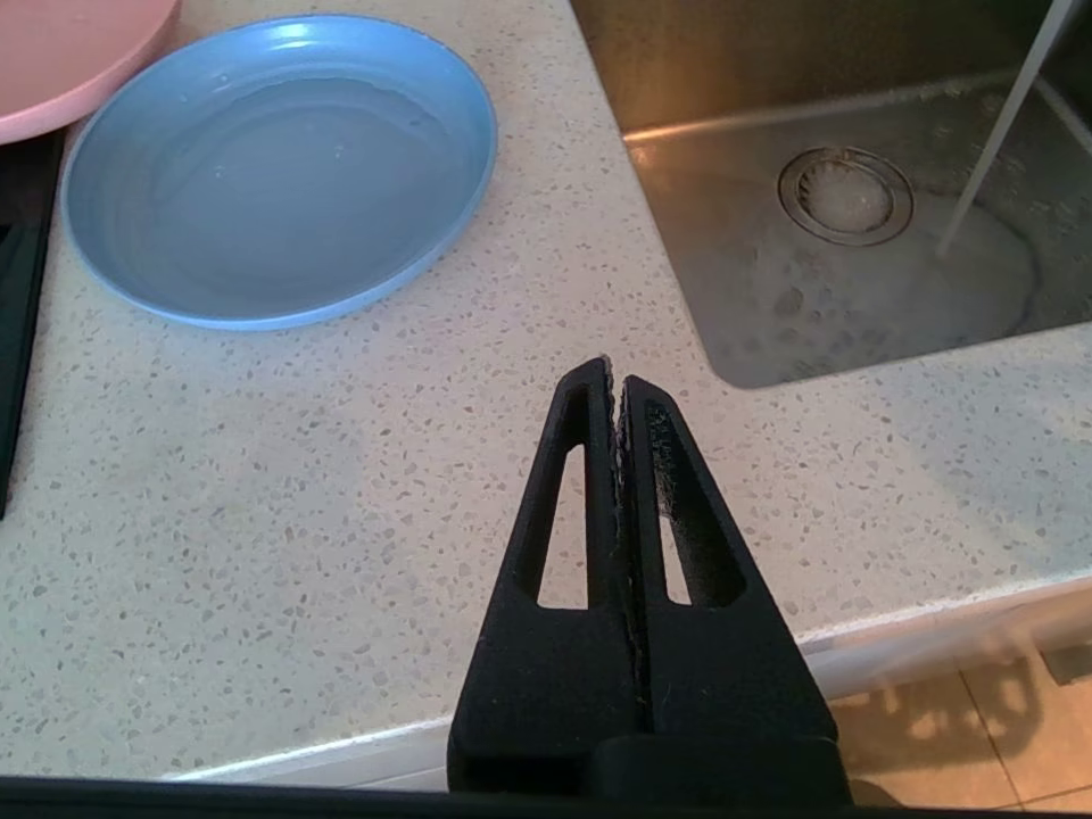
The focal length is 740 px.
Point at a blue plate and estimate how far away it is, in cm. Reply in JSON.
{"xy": [279, 166], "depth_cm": 38.1}
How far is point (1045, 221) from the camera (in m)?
0.640
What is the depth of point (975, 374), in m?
0.310
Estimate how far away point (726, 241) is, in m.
0.639
